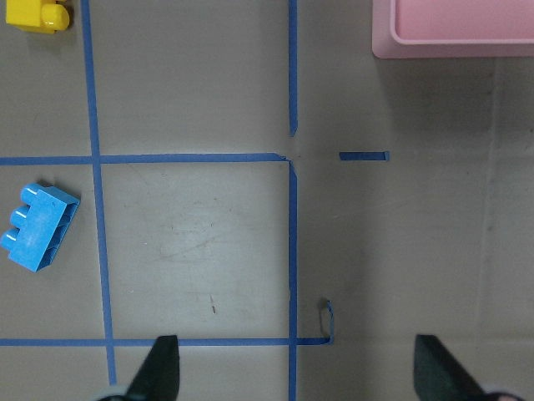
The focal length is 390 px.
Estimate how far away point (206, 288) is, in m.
0.514
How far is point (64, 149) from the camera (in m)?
0.479
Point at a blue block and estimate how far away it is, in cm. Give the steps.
Pixel: (37, 227)
Endpoints: (20, 264), (55, 186)
Apparent size = √((55 - 20)² + (264 - 186)²) = 85 px
Real size ≈ 10.4 cm
Distance = focal length · real size / apparent size = 390 · 10.4 / 85 = 47.7 cm
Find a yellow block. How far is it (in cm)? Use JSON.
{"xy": [33, 14], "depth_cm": 42.6}
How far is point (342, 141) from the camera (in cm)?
47.3
